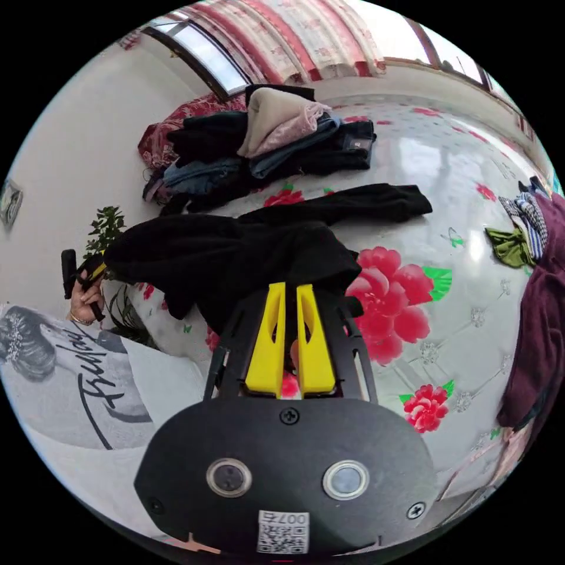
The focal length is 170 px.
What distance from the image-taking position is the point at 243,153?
0.564 meters

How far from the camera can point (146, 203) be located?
3.705 ft

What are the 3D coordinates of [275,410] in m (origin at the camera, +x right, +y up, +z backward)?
(-0.003, -0.040, -0.046)

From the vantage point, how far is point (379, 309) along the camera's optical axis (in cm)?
27.9

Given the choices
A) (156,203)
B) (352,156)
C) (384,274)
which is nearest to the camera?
(384,274)

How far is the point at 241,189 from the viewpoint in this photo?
68.4 cm

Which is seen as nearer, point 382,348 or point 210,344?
point 382,348

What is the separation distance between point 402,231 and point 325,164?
14.64 inches

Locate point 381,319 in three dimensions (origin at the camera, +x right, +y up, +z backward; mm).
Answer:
(179, -57, -271)

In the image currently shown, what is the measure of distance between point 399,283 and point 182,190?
3.156 ft

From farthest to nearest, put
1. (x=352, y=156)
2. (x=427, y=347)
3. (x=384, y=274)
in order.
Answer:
(x=352, y=156) > (x=384, y=274) > (x=427, y=347)

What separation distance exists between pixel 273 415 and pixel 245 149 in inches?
32.23

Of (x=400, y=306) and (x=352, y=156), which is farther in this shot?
(x=352, y=156)

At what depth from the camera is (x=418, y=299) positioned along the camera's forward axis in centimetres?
25.0

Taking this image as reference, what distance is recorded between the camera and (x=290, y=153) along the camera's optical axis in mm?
489

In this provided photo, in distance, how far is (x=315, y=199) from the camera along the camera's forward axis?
0.452 metres

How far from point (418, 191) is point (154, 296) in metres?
1.155

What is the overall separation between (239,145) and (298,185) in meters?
0.347

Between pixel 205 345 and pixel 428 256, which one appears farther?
pixel 205 345

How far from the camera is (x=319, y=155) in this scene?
1.533ft

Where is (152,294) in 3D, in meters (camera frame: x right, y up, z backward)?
(-0.716, -0.033, -0.734)

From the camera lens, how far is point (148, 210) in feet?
3.836

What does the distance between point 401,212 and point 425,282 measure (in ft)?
0.579
